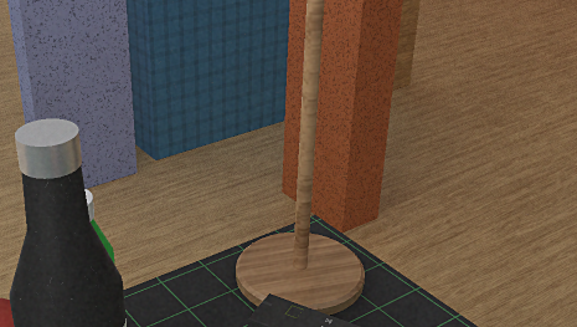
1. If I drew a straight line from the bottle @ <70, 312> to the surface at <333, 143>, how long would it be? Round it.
roughly 1.5 meters
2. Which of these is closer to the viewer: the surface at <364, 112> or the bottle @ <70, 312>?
The bottle @ <70, 312> is in front.
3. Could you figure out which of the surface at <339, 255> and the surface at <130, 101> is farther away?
I think the surface at <130, 101>.
